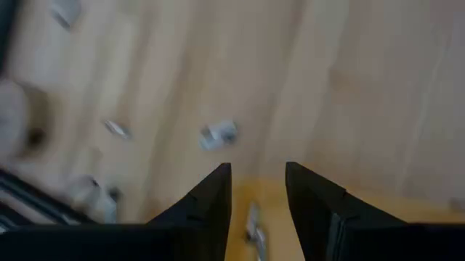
Q: Given the gripper's current pointing direction, how far ahead of the fingertips is the yellow tray at (243, 196)?
A: 13.3 cm along the approach axis.
Q: camera image wise should i go up or down to be aiming at the yellow tray at (243, 196)
A: Down, in its own frame.
